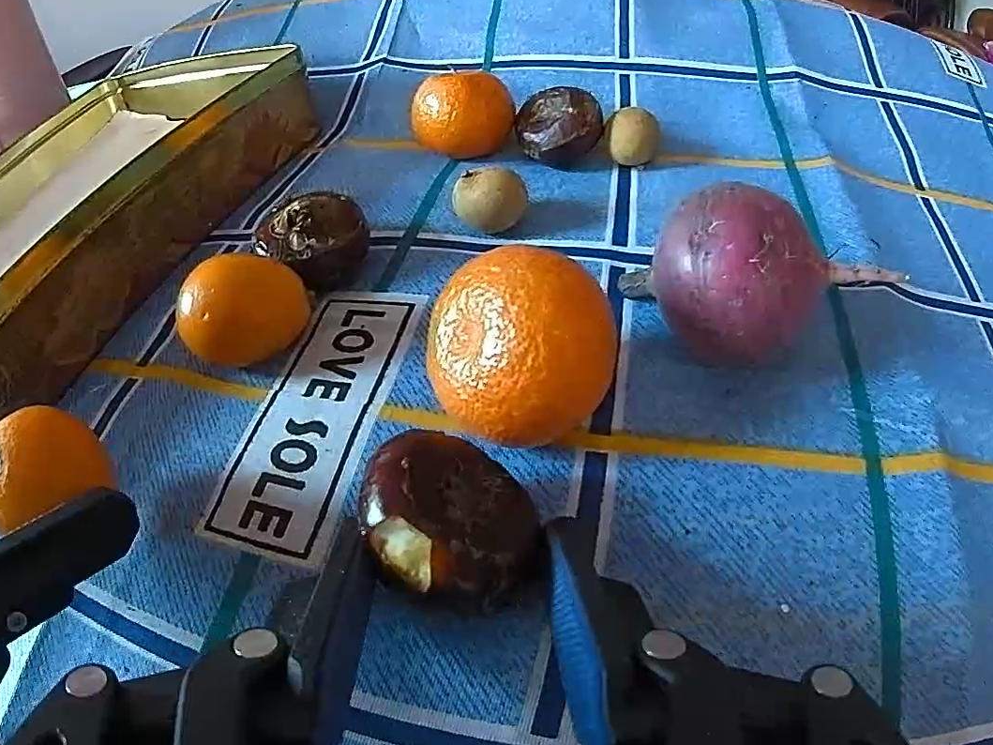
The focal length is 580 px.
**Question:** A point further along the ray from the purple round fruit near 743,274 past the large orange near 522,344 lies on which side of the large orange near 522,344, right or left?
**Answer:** left

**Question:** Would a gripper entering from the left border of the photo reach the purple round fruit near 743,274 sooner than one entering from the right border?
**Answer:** no

